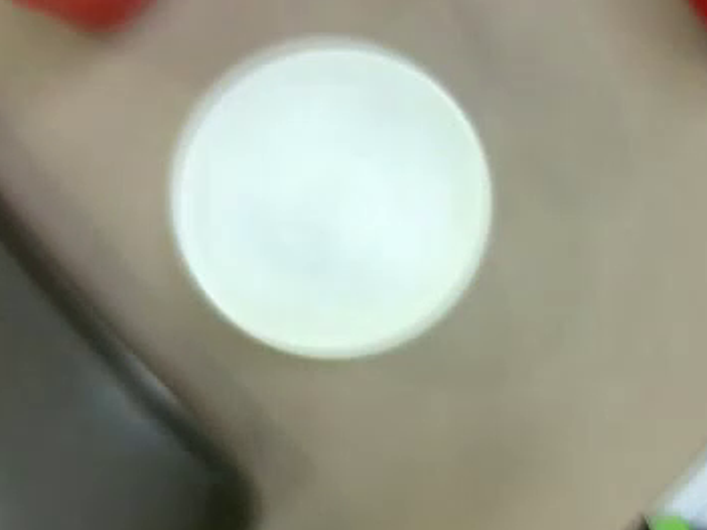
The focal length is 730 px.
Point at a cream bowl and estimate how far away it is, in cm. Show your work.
Pixel: (333, 200)
Endpoints: (170, 198), (492, 198)
Span in pixels = 492 - 170 = 322 px
Actual span ≈ 10.7 cm
Distance = focal length · actual span / span in pixels = 730 · 10.7 / 322 = 24.3 cm
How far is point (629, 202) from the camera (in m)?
0.299
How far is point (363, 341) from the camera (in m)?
0.237
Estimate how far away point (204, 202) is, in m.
0.232
